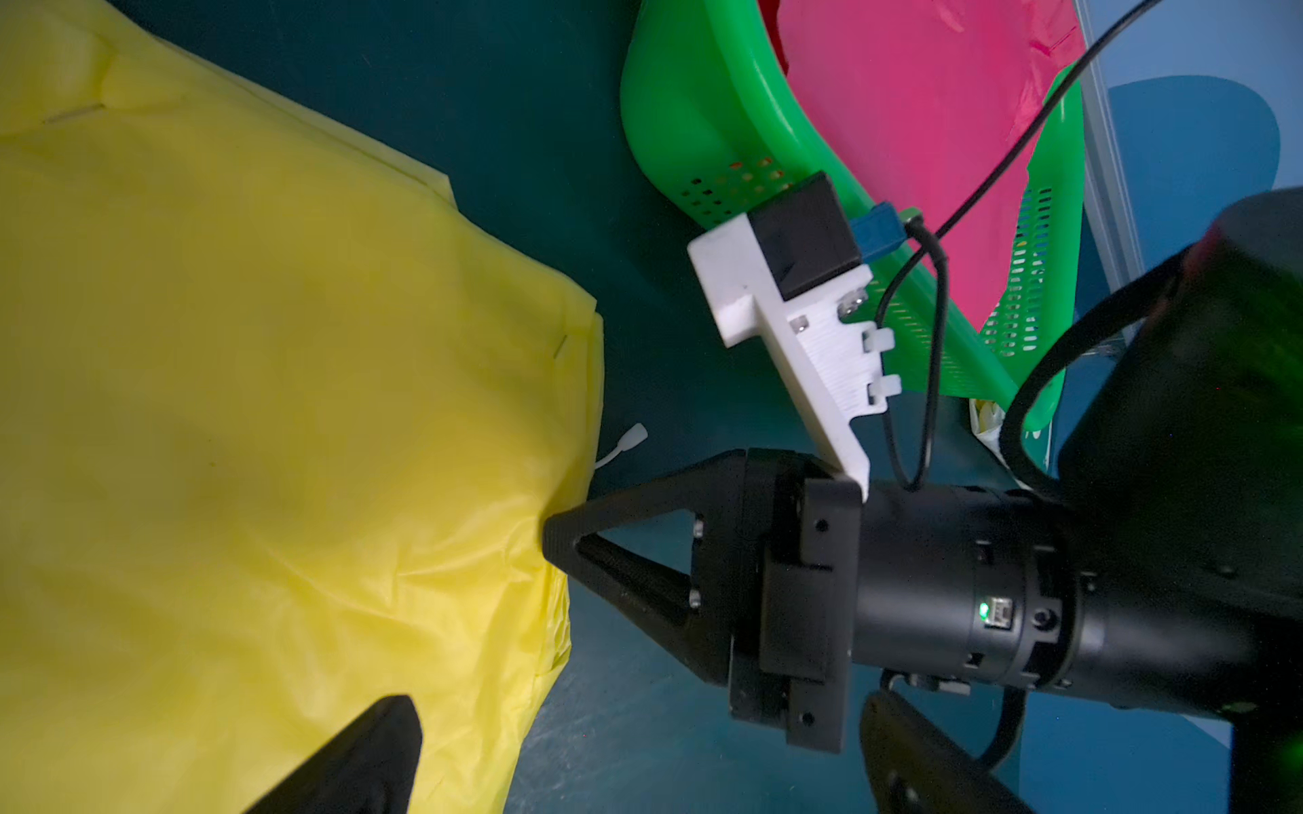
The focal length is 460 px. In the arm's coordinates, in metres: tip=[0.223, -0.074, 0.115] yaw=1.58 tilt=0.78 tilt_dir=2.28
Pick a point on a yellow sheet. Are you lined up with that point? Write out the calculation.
Yellow sheet: at (300, 382)
Where the gripper would land if it went straight down: (498, 569)
Error right in the picture ≈ -0.057 m
Error up in the picture ≈ 0.062 m
Picture right, in the arm's axes = (cos(yaw), sin(yaw)) = (cos(1.58), sin(1.58)) = (-0.009, 1.000)
Picture up, in the arm's axes = (-sin(yaw), cos(yaw)) = (-1.000, -0.009)
Move = error right × picture right + error up × picture up = -0.057 × (-0.009, 1.000) + 0.062 × (-1.000, -0.009) = (-0.061, -0.058) m
New position = tip + move = (0.223, -0.074) + (-0.061, -0.058) = (0.162, -0.132) m
Length of the move = √((-0.061)² + (-0.058)²) = 0.084 m
Lined up (within 0.02 m)? 0.084 ≥ 0.02, so no
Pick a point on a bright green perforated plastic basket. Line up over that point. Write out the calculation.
Bright green perforated plastic basket: at (726, 142)
Where the gripper would land if it went straight down: (498, 569)
Error right in the picture ≈ 0.067 m
Error up in the picture ≈ 0.145 m
Picture right, in the arm's axes = (cos(yaw), sin(yaw)) = (cos(1.58), sin(1.58)) = (-0.009, 1.000)
Picture up, in the arm's axes = (-sin(yaw), cos(yaw)) = (-1.000, -0.009)
Move = error right × picture right + error up × picture up = 0.067 × (-0.009, 1.000) + 0.145 × (-1.000, -0.009) = (-0.146, 0.066) m
New position = tip + move = (0.223, -0.074) + (-0.146, 0.066) = (0.077, -0.008) m
Length of the move = √((-0.146)² + 0.066²) = 0.160 m
Lined up to begin with (within 0.02 m)? 0.160 ≥ 0.02, so no
